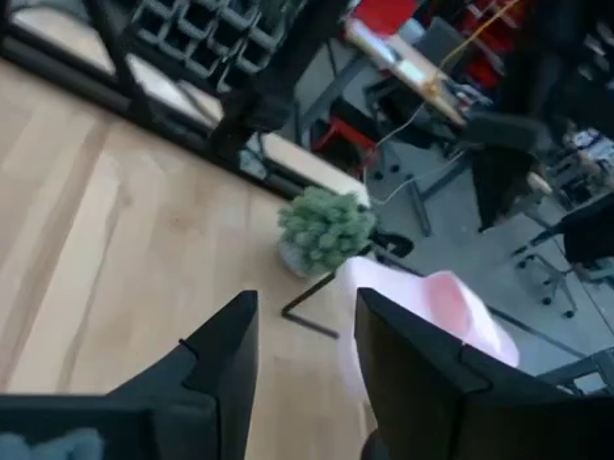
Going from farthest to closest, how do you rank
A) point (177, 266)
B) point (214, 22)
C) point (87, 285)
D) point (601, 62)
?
1. point (214, 22)
2. point (177, 266)
3. point (87, 285)
4. point (601, 62)

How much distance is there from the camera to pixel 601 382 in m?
2.520

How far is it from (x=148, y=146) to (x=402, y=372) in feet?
2.017

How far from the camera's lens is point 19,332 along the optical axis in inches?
14.29

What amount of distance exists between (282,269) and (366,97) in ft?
8.497

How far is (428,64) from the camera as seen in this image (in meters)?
2.667

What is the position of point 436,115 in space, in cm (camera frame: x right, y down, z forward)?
(87.3, -78.2, 301.3)

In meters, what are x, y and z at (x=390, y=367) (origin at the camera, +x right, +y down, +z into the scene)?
(0.016, 0.027, 0.083)

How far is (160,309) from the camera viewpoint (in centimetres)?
47.5

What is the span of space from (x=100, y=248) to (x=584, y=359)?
2.843 m

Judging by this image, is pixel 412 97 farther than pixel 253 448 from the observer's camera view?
Yes

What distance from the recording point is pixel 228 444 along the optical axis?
0.066m

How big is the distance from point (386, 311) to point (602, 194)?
4426 millimetres

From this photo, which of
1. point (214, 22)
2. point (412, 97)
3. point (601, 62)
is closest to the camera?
point (601, 62)

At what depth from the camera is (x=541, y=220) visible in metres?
4.067

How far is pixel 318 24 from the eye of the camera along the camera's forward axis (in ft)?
1.847

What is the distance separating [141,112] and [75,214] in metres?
0.210

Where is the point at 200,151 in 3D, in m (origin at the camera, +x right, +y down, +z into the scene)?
(-0.174, -0.127, 0.670)

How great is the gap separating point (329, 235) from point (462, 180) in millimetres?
4069

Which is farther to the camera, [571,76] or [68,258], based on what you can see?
[68,258]

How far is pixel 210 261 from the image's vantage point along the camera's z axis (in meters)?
0.567

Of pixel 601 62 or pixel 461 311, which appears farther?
pixel 461 311

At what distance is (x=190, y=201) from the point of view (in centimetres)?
60.8
